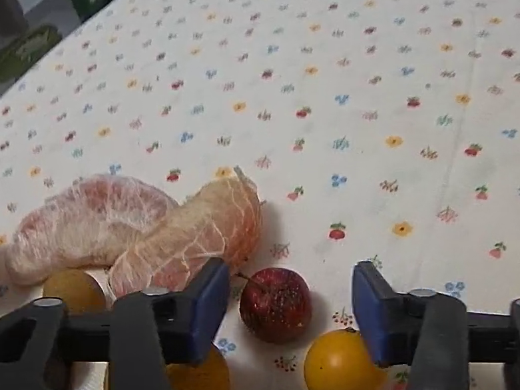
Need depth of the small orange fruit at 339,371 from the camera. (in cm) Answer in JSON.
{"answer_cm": 13}

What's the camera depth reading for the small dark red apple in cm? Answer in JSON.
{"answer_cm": 16}

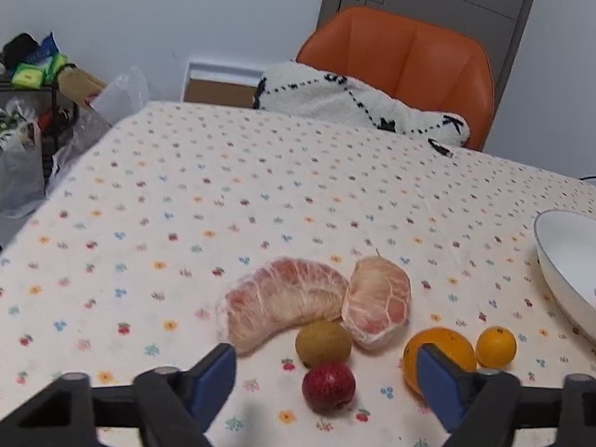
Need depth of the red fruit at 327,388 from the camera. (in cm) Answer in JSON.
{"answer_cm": 18}

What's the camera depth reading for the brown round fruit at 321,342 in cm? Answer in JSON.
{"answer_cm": 20}

